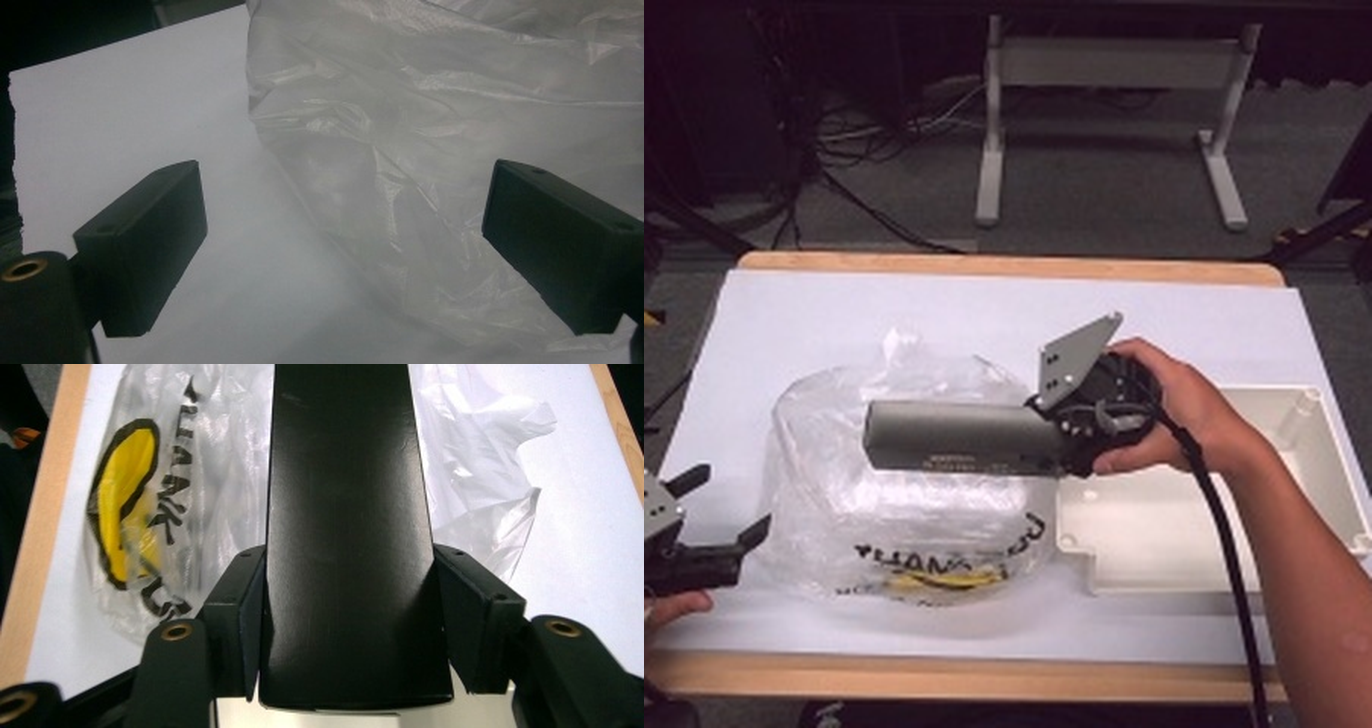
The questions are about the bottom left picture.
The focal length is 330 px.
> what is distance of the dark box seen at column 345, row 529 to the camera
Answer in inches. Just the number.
3.7
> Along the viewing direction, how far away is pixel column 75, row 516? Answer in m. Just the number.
0.224
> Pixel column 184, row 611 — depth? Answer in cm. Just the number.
16.6
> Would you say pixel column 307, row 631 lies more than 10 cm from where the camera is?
no
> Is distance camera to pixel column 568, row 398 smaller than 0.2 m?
no
